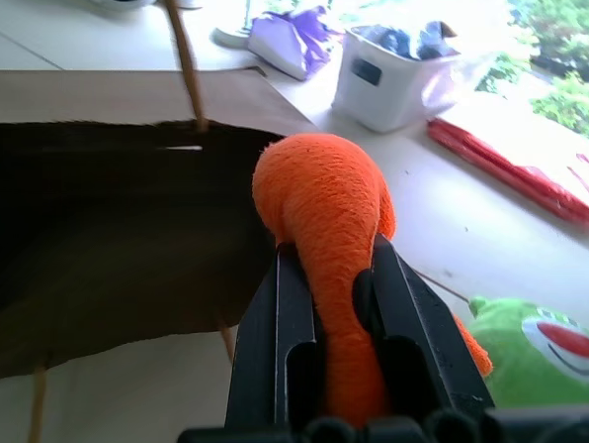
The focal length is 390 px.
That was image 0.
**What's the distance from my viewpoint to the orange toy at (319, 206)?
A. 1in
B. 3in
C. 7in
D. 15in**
B.

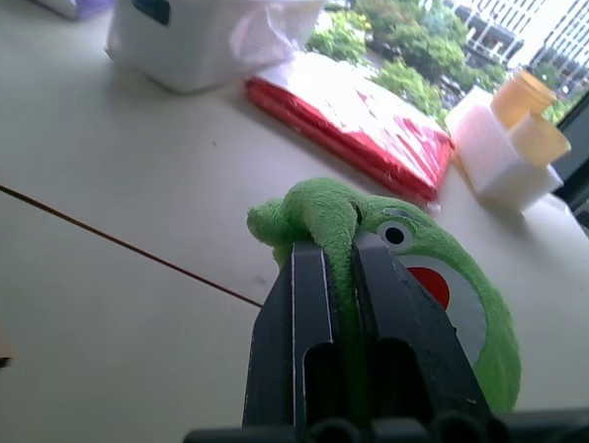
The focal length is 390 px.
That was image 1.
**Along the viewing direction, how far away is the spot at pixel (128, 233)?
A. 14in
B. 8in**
B.

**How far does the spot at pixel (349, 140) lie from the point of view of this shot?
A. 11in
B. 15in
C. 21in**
B.

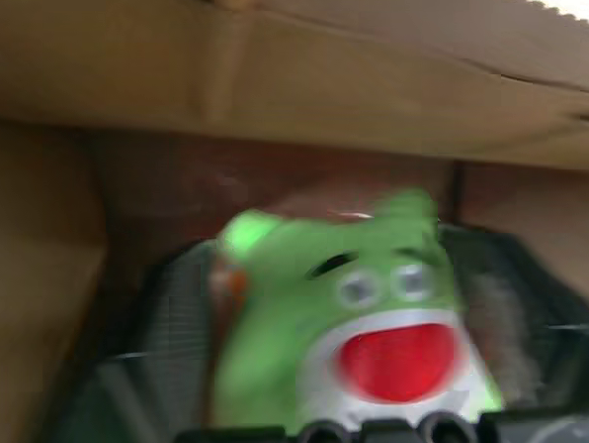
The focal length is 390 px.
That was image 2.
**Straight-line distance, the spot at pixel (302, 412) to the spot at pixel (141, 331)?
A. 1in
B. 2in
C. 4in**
B.

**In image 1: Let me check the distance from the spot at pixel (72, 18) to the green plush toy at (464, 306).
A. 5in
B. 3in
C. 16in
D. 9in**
C.

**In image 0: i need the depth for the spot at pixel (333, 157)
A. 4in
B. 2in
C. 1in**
A.

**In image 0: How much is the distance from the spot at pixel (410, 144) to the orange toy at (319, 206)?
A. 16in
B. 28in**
A.

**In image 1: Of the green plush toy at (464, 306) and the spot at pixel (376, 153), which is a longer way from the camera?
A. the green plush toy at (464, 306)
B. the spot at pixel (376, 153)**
B.

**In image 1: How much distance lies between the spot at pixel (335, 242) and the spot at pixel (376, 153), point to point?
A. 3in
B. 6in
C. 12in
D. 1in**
C.

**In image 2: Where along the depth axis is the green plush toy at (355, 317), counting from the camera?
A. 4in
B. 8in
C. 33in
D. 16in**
A.

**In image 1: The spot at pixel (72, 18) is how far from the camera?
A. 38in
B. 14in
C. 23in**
B.

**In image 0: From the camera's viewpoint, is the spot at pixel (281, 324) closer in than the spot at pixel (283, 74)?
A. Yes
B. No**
A.

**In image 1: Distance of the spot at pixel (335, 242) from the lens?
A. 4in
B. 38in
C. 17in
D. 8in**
A.

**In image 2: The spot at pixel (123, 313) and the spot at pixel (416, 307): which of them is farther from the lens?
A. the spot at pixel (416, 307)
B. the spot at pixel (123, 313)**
A.

